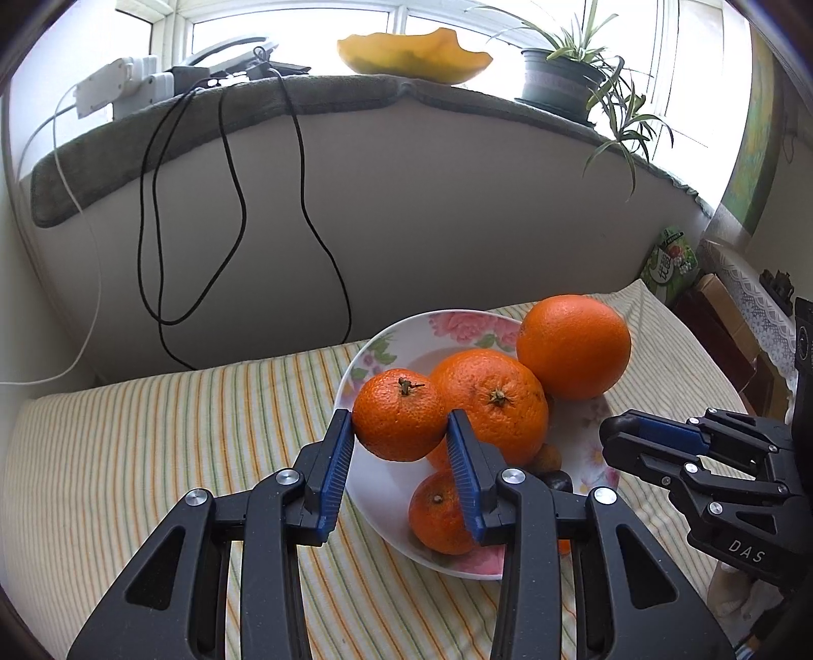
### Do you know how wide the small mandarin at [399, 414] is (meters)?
0.034 m.

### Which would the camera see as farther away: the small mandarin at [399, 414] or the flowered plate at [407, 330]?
The flowered plate.

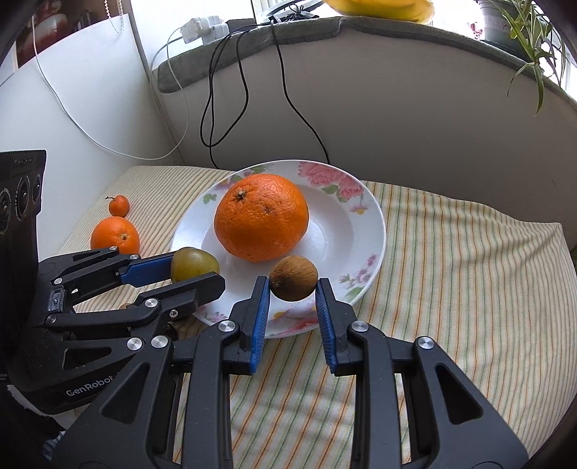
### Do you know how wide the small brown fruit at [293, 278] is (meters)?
0.026 m.

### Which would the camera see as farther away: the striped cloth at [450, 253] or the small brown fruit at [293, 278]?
The striped cloth.

